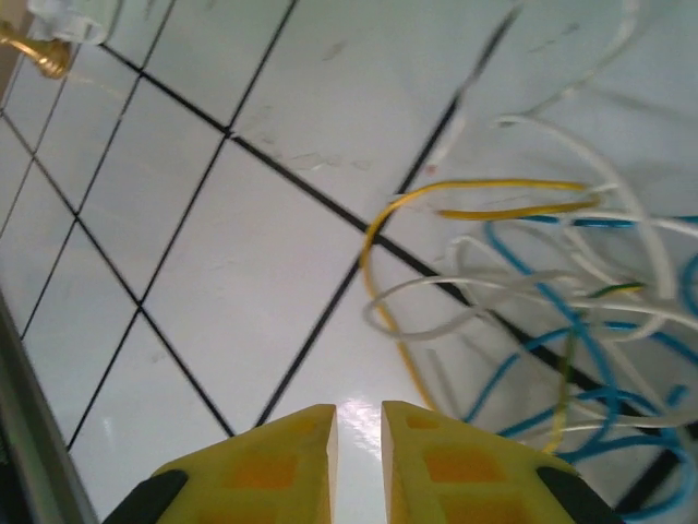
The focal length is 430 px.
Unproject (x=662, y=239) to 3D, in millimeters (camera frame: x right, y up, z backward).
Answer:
(78, 7, -105)

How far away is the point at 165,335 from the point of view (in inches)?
8.17

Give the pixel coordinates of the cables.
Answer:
[524,295]

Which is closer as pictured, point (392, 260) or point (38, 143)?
point (392, 260)

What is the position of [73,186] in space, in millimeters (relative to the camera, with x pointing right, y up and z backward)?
(-182, 53, -283)

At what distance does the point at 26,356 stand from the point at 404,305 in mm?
281

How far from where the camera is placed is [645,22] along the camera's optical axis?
114 millimetres

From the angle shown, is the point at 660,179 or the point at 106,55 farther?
the point at 106,55

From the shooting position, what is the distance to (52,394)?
260 millimetres

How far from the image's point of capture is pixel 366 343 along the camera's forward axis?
14.7cm

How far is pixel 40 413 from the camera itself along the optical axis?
0.873 feet

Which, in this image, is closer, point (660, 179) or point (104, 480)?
point (660, 179)

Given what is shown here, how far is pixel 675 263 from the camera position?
103 millimetres

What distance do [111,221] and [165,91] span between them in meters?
0.081

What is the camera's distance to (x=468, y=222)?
13.3cm

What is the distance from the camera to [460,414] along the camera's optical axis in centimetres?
12.6

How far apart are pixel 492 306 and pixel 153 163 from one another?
0.645ft

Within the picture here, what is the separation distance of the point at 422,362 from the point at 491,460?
6.8 cm
